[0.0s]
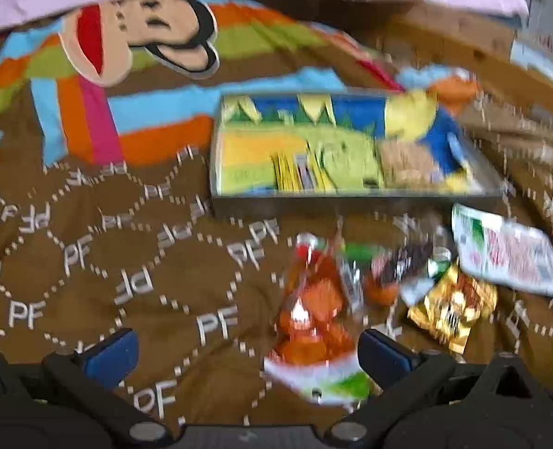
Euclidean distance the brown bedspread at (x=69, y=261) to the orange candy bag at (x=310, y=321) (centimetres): 21.0
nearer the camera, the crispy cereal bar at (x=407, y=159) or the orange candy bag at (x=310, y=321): orange candy bag
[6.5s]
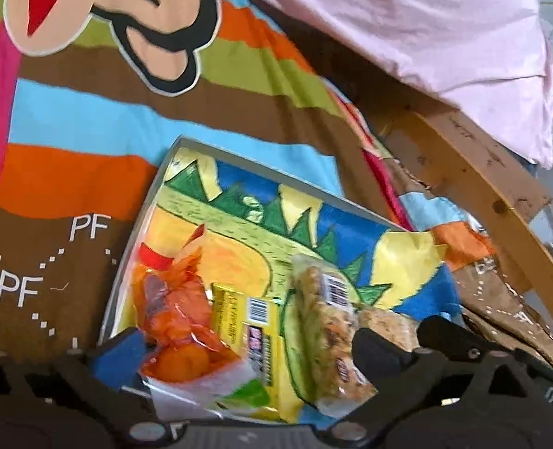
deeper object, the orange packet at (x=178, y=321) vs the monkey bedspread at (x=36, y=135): monkey bedspread
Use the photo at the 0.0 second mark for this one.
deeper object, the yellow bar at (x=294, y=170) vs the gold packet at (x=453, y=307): yellow bar
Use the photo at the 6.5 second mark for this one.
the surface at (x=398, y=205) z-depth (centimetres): 49.1
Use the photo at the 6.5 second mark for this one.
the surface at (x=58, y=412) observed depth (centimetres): 5.4
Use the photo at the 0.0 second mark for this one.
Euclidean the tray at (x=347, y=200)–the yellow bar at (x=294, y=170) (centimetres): 8.1
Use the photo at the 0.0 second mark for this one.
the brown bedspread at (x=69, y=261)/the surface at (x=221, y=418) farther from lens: brown bedspread at (x=69, y=261)
